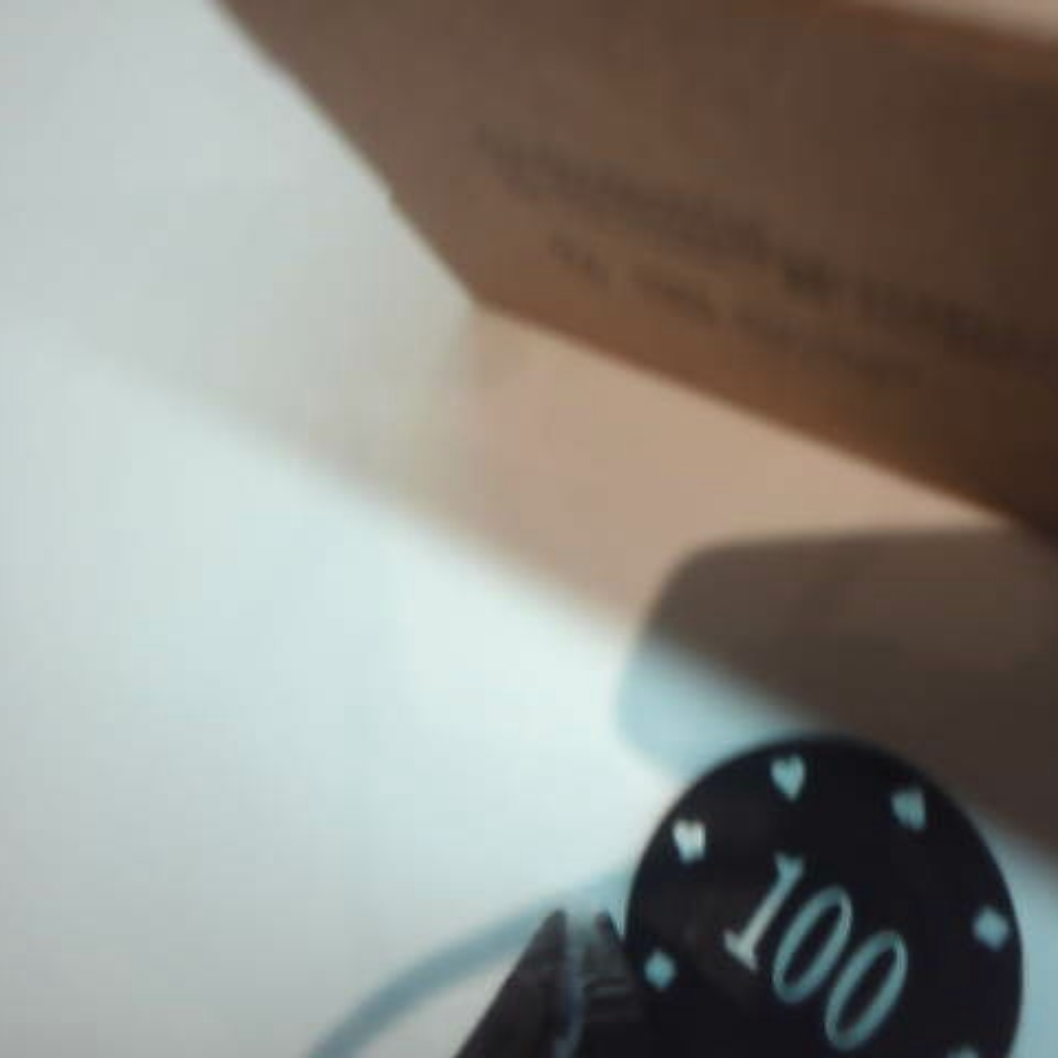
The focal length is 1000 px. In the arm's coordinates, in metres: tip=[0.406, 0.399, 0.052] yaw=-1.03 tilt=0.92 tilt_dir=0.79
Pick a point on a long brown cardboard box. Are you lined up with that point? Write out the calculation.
Long brown cardboard box: pixel (1030, 252)
Spot straight below the gripper: (606, 914)
Gap right in the picture ≈ 0.043 m
Gap up in the picture ≈ 0.038 m
Picture right, in the arm's axes = (cos(yaw), sin(yaw)) = (cos(-1.03), sin(-1.03)) = (0.515, -0.857)
Picture up, in the arm's axes = (-sin(yaw), cos(yaw)) = (0.857, 0.515)
Move = gap right · picture right + gap up · picture up = 0.043 · (0.515, -0.857) + 0.038 · (0.857, 0.515) = (0.055, -0.017) m
New position = tip + move = (0.406, 0.399) + (0.055, -0.017) = (0.461, 0.382) m
Distance to move = √(0.055² + (-0.017)²) = 0.058 m
Lined up (within 0.02 m)? 0.058 ≥ 0.02, so no
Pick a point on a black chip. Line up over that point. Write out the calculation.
Black chip: pixel (821, 909)
Spot straight below the gripper: (606, 914)
Gap right in the picture ≈ 0.023 m
Gap up in the picture ≈ 0.001 m
Picture right, in the arm's axes = (cos(yaw), sin(yaw)) = (cos(-1.03), sin(-1.03)) = (0.515, -0.857)
Picture up, in the arm's axes = (-sin(yaw), cos(yaw)) = (0.857, 0.515)
Move = gap right · picture right + gap up · picture up = 0.023 · (0.515, -0.857) + 0.001 · (0.857, 0.515) = (0.013, -0.019) m
New position = tip + move = (0.406, 0.399) + (0.013, -0.019) = (0.419, 0.380) m
Distance to move = √(0.013² + (-0.019)²) = 0.023 m
Lined up to begin with (within 0.02 m)? 0.023 ≥ 0.02, so no
